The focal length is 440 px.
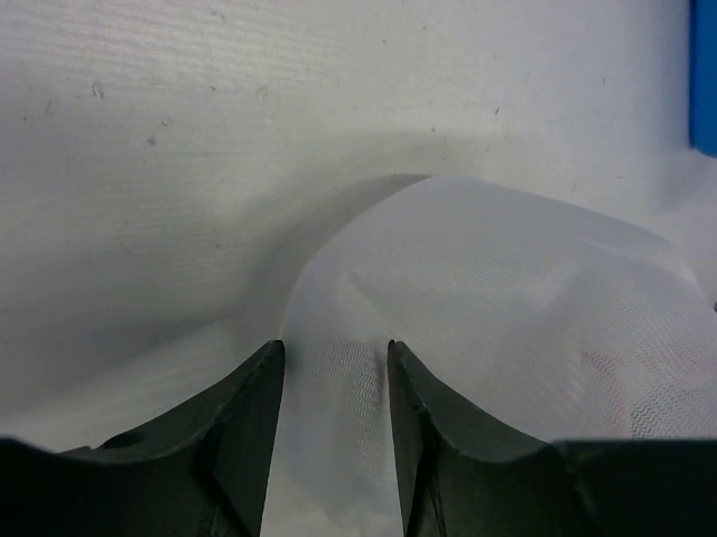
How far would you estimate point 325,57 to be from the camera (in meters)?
0.155

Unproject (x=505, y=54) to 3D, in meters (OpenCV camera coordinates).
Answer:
(0.067, -0.105, 0.208)

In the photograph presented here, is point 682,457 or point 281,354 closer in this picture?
point 682,457

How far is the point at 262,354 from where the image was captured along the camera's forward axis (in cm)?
12.3

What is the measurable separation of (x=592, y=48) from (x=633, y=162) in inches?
4.43

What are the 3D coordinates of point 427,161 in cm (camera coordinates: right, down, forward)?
(2.8, -5.1, 20.0)

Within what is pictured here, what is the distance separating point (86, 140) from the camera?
4.77 inches

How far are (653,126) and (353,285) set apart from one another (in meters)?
0.291

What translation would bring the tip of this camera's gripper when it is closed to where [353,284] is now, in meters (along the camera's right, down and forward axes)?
(0.003, -0.019, 0.026)

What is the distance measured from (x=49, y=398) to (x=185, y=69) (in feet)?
0.364

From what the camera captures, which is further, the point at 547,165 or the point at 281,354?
the point at 547,165

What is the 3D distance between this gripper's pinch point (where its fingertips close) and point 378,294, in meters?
0.035

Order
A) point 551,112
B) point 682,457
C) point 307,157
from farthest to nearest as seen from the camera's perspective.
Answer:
1. point 551,112
2. point 307,157
3. point 682,457

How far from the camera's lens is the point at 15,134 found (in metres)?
0.112

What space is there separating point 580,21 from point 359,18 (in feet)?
0.485

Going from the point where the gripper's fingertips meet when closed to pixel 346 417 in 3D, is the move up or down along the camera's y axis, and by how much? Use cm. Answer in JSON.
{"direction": "down", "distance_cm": 3.2}

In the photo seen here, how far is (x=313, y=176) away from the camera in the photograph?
6.59 inches

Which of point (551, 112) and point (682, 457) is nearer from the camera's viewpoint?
point (682, 457)

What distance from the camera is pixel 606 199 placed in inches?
12.43

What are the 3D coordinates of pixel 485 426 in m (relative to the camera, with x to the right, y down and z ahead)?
(0.021, 0.028, 0.078)

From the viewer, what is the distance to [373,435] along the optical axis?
0.552 feet

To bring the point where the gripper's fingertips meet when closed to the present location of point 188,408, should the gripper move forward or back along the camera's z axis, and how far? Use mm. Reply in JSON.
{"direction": "back", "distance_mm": 61}

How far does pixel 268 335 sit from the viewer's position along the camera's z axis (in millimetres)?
178

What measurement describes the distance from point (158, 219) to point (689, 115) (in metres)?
0.410

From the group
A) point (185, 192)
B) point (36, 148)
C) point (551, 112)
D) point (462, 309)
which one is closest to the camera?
point (36, 148)

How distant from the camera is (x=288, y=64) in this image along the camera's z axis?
14.8 cm

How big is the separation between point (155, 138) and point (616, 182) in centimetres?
31.0
